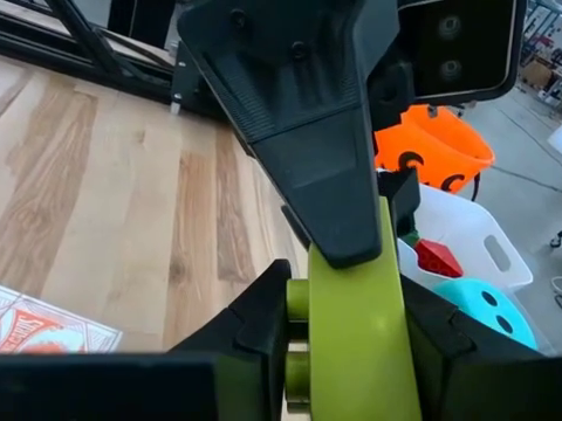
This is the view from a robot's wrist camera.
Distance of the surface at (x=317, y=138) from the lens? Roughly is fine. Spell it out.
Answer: Four inches.
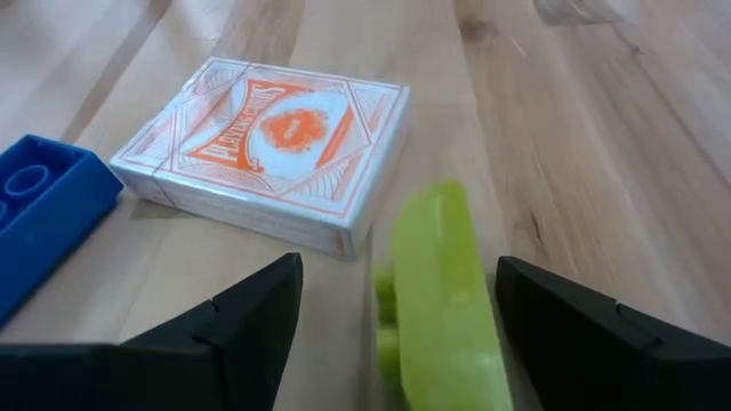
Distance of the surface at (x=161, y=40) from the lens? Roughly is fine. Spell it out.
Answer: Eight inches.
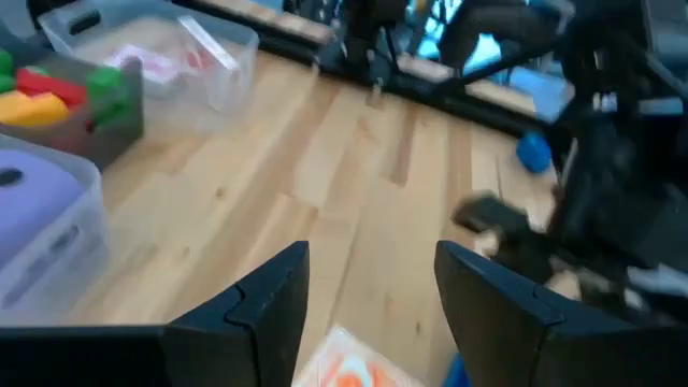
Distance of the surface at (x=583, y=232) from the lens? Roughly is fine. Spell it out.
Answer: Nine inches.
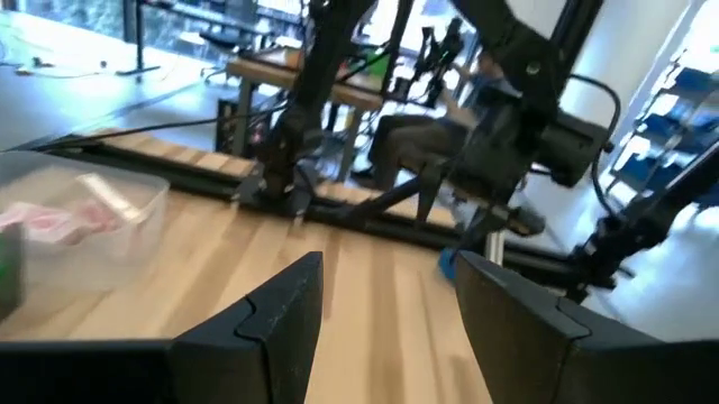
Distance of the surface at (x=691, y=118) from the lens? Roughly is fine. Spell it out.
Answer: One hundred forty-four inches.
